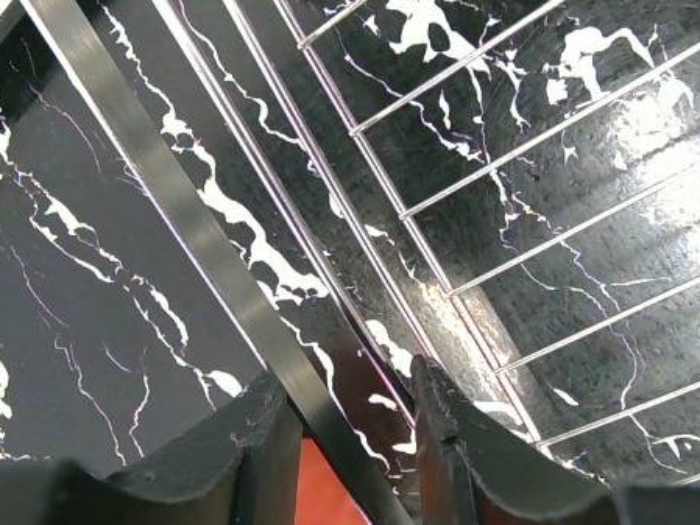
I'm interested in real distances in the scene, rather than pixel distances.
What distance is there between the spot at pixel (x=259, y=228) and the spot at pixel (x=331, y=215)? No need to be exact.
That's roughly 3 centimetres.

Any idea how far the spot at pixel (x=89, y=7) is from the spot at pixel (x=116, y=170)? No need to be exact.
I get 6 centimetres.

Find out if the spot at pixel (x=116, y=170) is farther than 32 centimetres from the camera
nope

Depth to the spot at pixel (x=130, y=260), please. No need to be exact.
Depth: 25 centimetres.

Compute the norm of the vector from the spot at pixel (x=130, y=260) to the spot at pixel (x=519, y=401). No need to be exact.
About 16 centimetres.

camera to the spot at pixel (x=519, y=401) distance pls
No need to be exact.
The camera is 22 centimetres from the spot at pixel (x=519, y=401).

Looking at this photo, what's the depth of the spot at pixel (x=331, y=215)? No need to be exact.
22 centimetres.

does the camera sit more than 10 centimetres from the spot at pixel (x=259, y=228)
yep

